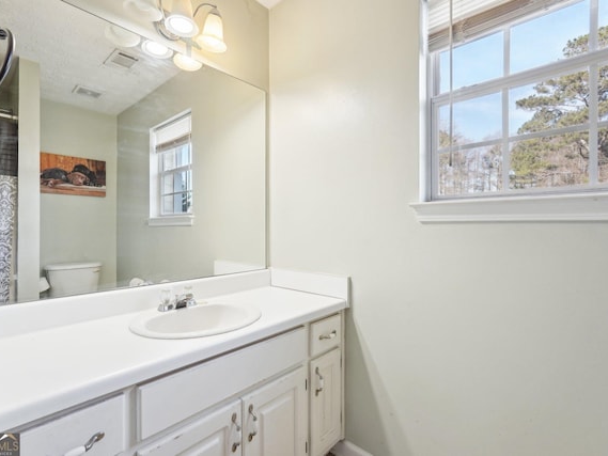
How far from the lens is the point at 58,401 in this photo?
0.66 m

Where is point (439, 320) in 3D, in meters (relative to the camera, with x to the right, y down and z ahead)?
(0.55, 0.38, 1.26)

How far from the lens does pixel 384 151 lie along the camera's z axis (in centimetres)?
140

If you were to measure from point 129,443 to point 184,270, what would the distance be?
87 cm

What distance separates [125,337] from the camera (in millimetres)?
987

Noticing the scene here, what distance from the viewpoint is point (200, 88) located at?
64.1 inches

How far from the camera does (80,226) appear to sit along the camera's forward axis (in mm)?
1214

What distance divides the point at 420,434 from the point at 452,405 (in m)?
0.21

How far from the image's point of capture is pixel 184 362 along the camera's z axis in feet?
2.85

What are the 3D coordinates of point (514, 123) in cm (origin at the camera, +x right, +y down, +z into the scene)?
(78, -39, 117)

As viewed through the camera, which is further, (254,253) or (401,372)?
(254,253)

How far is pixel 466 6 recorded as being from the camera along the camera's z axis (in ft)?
4.10

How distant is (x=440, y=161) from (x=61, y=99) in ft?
5.08

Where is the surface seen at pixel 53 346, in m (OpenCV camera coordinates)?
(-0.77, 0.37, 0.92)

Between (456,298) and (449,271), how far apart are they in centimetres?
11

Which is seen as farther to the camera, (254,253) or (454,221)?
(254,253)

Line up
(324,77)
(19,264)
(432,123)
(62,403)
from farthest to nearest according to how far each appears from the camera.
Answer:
(324,77)
(432,123)
(19,264)
(62,403)

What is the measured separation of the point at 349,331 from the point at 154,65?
5.25 ft

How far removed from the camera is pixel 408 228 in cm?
133

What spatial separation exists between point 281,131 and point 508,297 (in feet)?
4.54

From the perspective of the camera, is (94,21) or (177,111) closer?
(94,21)

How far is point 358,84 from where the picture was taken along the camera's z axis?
4.86ft

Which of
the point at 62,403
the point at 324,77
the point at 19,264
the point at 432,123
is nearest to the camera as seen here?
the point at 62,403
